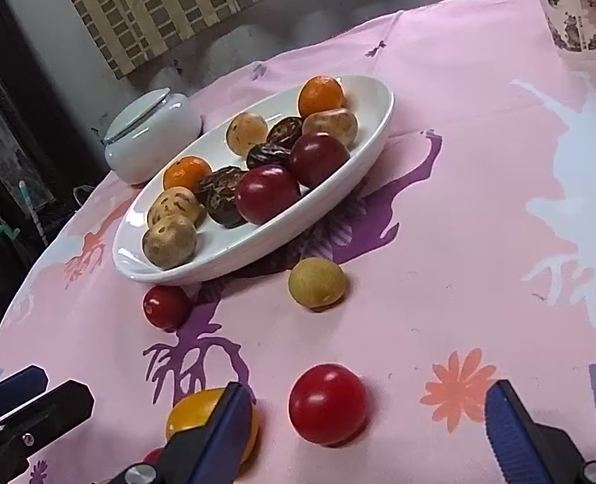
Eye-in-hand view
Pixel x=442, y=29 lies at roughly 0.426 m from the camera.
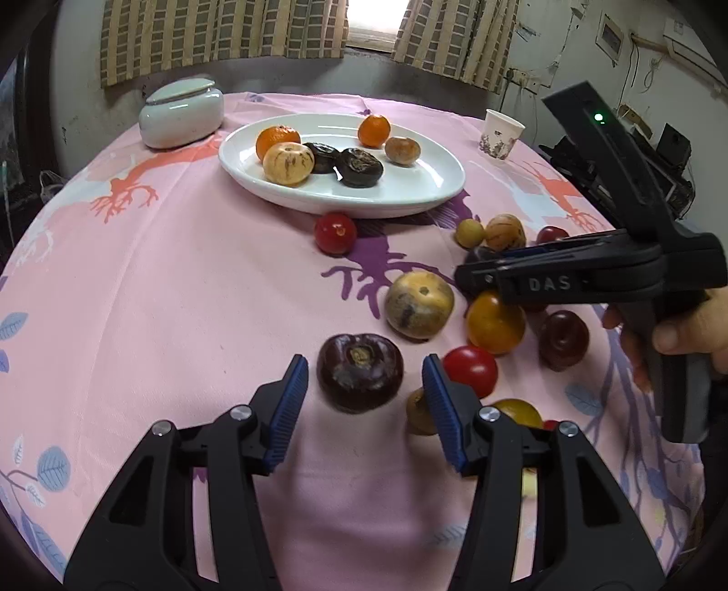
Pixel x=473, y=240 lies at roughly 0.217 m from the camera.
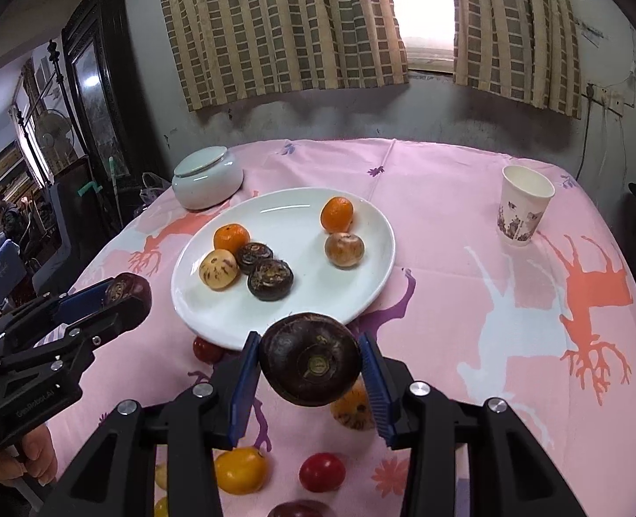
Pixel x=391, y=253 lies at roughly 0.257 m from the camera.
